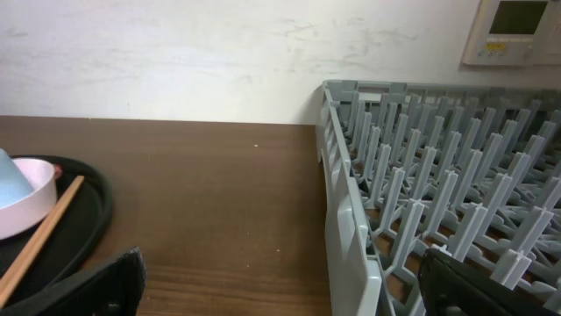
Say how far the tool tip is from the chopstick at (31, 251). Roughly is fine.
0.33 metres
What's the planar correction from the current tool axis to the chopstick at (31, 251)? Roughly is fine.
left: 0.26 metres, down: 0.14 metres
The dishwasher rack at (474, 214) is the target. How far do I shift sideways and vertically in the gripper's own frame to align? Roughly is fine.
right: 0.17 metres, down: 0.07 metres
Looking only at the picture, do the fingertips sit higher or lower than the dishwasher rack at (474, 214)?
lower
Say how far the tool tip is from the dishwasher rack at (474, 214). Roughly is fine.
0.22 metres
